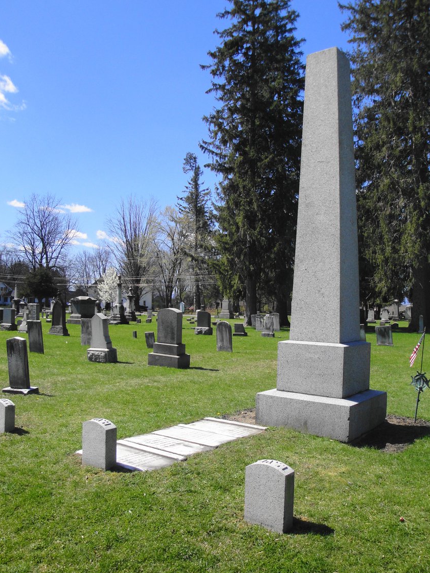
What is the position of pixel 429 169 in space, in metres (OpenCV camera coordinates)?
(12.21, -6.67, 26.35)

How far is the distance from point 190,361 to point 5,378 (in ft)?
17.2

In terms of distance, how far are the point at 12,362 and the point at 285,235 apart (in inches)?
911

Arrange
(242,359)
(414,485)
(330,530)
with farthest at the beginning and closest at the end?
1. (242,359)
2. (414,485)
3. (330,530)

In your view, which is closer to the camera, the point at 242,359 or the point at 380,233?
the point at 242,359

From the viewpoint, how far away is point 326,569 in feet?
10.1

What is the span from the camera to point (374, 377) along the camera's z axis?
11.0m

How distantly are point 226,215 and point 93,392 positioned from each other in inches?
893

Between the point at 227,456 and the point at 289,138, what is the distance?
28746 mm

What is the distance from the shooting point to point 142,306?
5948cm

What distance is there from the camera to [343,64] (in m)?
6.62

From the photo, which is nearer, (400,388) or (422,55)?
(400,388)

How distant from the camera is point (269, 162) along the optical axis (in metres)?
29.3

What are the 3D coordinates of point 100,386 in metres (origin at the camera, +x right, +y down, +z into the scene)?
(-2.40, 2.10, 9.61)

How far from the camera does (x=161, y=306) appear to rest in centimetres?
4882

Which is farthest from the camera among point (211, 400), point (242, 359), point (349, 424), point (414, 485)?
point (242, 359)

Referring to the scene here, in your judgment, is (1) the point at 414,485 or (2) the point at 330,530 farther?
(1) the point at 414,485

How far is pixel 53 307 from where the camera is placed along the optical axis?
22140 mm

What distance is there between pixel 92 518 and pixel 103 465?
104 centimetres

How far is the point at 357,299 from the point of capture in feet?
21.4

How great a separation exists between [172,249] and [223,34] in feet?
91.3

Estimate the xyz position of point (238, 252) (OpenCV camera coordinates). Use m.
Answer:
(1.53, -2.22, 30.09)

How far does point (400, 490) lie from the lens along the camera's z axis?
4.33 meters
